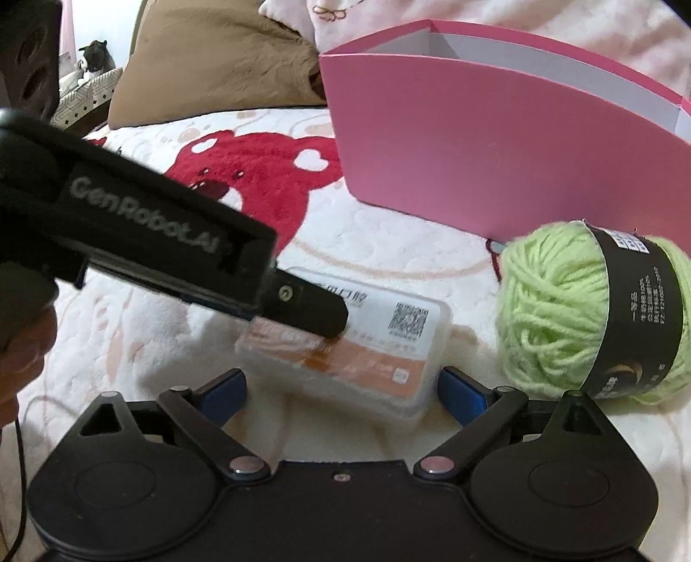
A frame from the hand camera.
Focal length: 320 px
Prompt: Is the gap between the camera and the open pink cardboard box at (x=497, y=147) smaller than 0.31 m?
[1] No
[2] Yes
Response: [2] Yes

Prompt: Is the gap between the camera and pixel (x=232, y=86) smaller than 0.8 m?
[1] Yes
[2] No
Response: [1] Yes

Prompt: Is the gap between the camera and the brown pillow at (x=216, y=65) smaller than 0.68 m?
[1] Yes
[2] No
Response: [1] Yes

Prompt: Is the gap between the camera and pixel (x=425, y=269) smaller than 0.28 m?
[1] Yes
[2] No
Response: [1] Yes

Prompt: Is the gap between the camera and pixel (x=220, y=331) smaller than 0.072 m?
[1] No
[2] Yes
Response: [1] No

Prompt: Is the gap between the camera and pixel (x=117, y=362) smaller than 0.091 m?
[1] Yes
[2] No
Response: [2] No

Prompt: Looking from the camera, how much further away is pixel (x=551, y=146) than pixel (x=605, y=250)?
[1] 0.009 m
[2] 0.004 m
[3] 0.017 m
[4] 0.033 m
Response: [4] 0.033 m

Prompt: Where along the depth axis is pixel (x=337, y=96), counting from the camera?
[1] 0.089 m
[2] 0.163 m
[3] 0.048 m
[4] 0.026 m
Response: [2] 0.163 m

